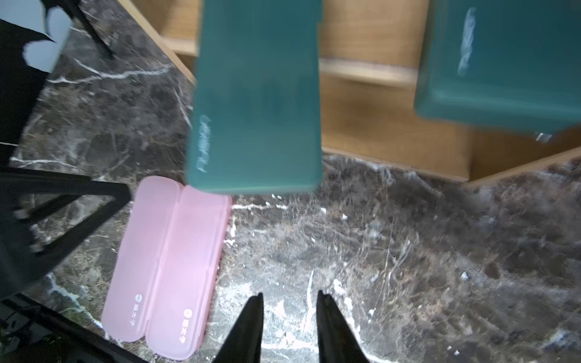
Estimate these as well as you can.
Find the left/right offset of the green case at <255, 117> relative to the tips of the gripper. Report lengths in cm.
Answer: 1.7 centimeters to the left, roughly.
Vertically, in the tool's frame, how far is it from the tool tip's line to the green case at <255, 117> in cm?
Answer: You need 7.0 centimeters up.
how far till the fingertips are even with the green case at <255, 117>
Report lengths in cm.
Answer: The green case at <255, 117> is 4.3 centimeters ahead.
